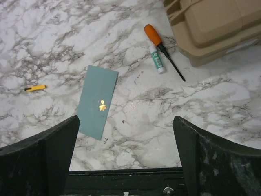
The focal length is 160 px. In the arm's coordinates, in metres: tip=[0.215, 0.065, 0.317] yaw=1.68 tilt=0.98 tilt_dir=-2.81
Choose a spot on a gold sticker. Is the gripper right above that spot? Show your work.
Gold sticker: pixel (101, 106)
Where the gripper would land: (165, 113)
Gap right in the image ≈ -0.197 m
Gap up in the image ≈ 0.026 m
Image right, in the arm's axes = (cos(yaw), sin(yaw)) = (cos(1.68), sin(1.68)) = (-0.109, 0.994)
Image up, in the arm's axes = (-sin(yaw), cos(yaw)) = (-0.994, -0.109)
Move = gap right × image right + gap up × image up = -0.197 × (-0.109, 0.994) + 0.026 × (-0.994, -0.109) = (-0.004, -0.199) m
Target = tip + move = (0.215, 0.065) + (-0.004, -0.199) = (0.211, -0.134) m
Length of the move = √((-0.004)² + (-0.199)²) = 0.199 m
Lined up (within 0.02 m)? 0.199 ≥ 0.02, so no
